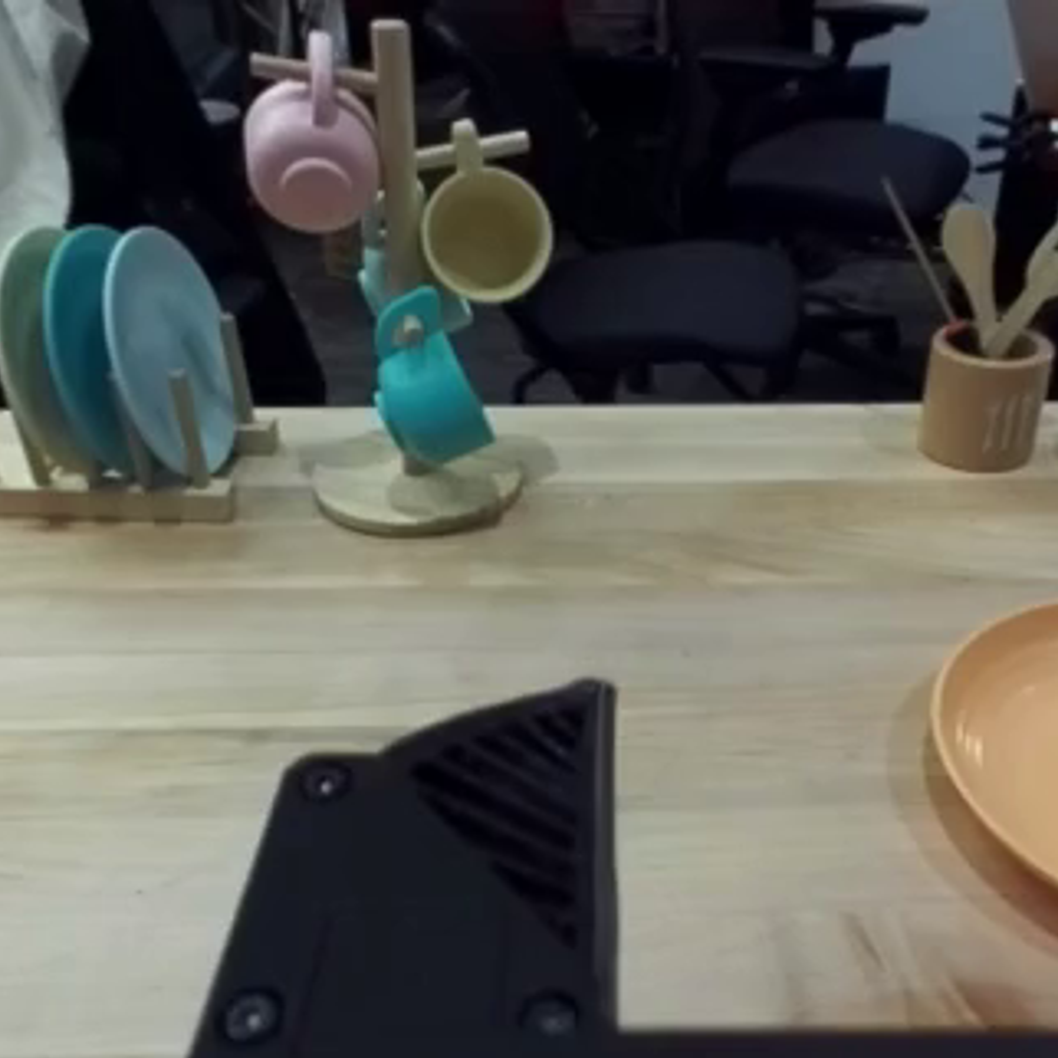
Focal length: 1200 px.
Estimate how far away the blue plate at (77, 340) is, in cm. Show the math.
Physical size ≈ 9.8 cm
Edges: (79, 228), (89, 451)
Size in pixels = √((89 - 79)² + (451 - 228)²) = 223 px
Distance = focal length · physical size / size in pixels = 1200 · 9.8 / 223 = 52.7 cm
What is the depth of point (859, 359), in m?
2.70
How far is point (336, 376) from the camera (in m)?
2.81
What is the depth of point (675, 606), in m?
0.51
